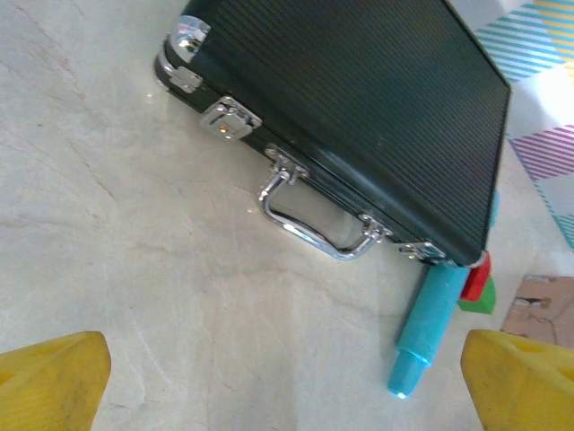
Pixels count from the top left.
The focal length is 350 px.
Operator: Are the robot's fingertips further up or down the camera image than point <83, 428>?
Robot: Up
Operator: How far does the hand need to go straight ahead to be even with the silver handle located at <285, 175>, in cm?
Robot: 15.8
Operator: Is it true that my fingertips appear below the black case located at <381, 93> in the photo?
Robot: Yes
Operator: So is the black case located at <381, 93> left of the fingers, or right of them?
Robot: right
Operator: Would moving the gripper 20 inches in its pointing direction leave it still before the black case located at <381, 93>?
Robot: No
